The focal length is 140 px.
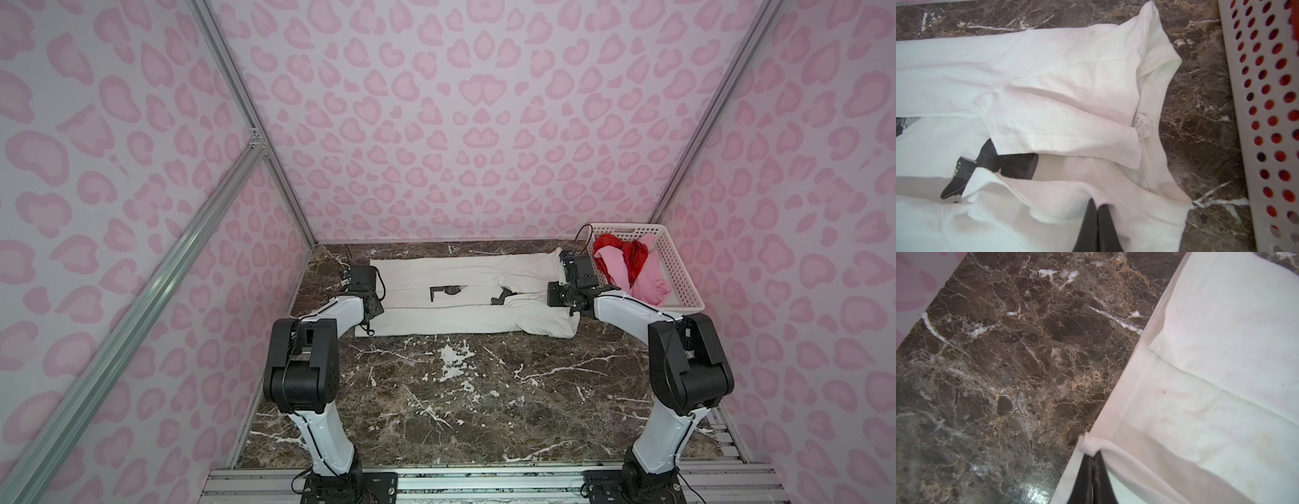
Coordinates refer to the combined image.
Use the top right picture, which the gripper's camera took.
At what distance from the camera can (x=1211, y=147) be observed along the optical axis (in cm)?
16.3

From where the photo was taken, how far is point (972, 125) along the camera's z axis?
0.178 metres

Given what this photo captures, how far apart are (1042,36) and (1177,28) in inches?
7.64

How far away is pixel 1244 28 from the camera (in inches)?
6.28

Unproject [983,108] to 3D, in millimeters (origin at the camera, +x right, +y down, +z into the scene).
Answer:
(-132, -20, 167)

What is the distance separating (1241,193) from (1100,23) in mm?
266

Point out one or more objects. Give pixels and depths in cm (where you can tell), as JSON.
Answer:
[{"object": "collar", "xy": [1157, 87], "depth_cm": 17.7}, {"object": "white perforated basket", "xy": [1266, 87]}]

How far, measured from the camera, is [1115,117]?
159 mm

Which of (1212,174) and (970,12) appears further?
(970,12)

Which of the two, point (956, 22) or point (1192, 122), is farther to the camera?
point (956, 22)

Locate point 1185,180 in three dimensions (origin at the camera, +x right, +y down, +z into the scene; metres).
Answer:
(0.100, 0.056, 0.157)

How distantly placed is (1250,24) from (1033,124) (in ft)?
0.837

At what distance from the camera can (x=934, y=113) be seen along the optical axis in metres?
0.184

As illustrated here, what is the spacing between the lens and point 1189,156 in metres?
0.163

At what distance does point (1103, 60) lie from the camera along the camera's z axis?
173 mm

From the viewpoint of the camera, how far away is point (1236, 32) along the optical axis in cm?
17.0

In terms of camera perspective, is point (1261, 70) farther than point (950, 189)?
No

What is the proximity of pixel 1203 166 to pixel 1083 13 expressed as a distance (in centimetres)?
25.8
